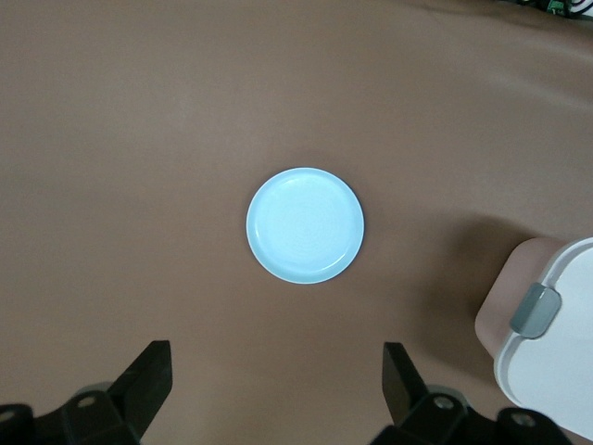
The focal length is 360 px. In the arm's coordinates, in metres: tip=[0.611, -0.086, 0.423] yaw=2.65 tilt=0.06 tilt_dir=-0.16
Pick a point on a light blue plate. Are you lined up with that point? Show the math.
Light blue plate: at (306, 222)
Spot straight below the gripper: (309, 236)
Error right in the image ~ -0.005 m
Error up in the image ~ 0.024 m
Image right, in the arm's axes = (cos(yaw), sin(yaw)) = (cos(2.65), sin(2.65)) = (-0.882, 0.472)
Image up, in the arm's axes = (-sin(yaw), cos(yaw)) = (-0.472, -0.882)
Move = error right * image right + error up * image up = -0.005 * (-0.882, 0.472) + 0.024 * (-0.472, -0.882) = (-0.007, -0.024) m
Target = tip + move = (0.611, -0.086) + (-0.007, -0.024) = (0.604, -0.110) m
Distance to move = sqrt((-0.007)**2 + (-0.024)**2) = 0.025 m
Lined up (within 0.02 m)? 0.025 >= 0.02, so no
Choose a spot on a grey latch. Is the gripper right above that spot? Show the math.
Grey latch: at (540, 305)
Spot straight below the gripper: (309, 236)
Error right in the image ~ 0.279 m
Error up in the image ~ -0.065 m
Image right, in the arm's axes = (cos(yaw), sin(yaw)) = (cos(2.65), sin(2.65)) = (-0.882, 0.472)
Image up, in the arm's axes = (-sin(yaw), cos(yaw)) = (-0.472, -0.882)
Move = error right * image right + error up * image up = 0.279 * (-0.882, 0.472) + (-0.065) * (-0.472, -0.882) = (-0.215, 0.189) m
Target = tip + move = (0.611, -0.086) + (-0.215, 0.189) = (0.396, 0.103) m
Distance to move = sqrt((-0.215)**2 + 0.189**2) = 0.286 m
Lined up (within 0.02 m)? 0.286 >= 0.02, so no
